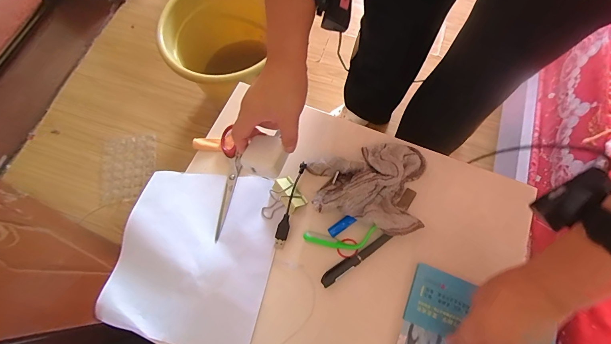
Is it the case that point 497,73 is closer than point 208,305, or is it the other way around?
point 208,305

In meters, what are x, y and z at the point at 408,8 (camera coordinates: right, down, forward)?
(0.205, -0.323, 0.612)

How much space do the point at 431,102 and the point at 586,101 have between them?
11.00 inches

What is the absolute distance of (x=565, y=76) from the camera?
2.118ft

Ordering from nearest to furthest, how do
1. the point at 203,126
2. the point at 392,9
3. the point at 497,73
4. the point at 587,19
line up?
the point at 587,19 < the point at 497,73 < the point at 392,9 < the point at 203,126

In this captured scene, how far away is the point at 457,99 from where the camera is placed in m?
0.57

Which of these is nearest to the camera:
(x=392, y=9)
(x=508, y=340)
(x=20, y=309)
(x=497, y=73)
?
(x=508, y=340)

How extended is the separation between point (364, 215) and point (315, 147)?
0.423 feet

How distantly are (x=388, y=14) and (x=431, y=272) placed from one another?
496 millimetres

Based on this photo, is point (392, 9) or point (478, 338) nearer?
point (478, 338)

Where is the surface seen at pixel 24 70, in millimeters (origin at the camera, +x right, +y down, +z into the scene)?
(-982, -358, 1161)

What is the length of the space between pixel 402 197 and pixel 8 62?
1382mm

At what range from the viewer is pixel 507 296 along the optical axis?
0.978 ft

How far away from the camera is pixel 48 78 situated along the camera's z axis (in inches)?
48.36

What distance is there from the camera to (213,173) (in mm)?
486

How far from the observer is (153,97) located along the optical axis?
1137mm

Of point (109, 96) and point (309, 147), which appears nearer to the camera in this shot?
point (309, 147)

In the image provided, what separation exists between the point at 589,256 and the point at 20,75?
5.189 feet

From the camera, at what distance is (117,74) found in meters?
1.13

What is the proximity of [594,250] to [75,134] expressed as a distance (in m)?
1.26

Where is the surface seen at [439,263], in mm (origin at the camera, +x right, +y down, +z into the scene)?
(181, 122, 421)

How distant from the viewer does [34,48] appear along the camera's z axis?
1172mm

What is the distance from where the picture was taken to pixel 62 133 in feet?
3.41
